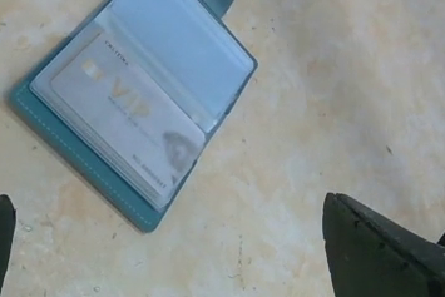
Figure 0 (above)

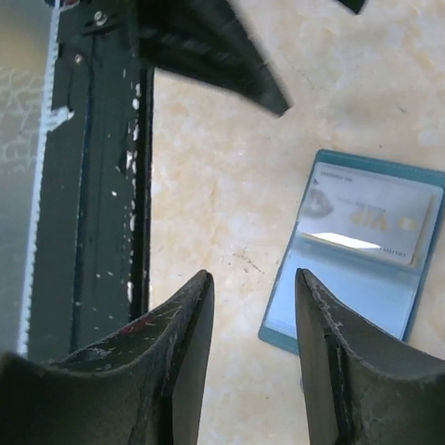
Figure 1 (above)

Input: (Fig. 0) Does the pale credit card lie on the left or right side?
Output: Left.
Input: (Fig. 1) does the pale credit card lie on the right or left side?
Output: Right.
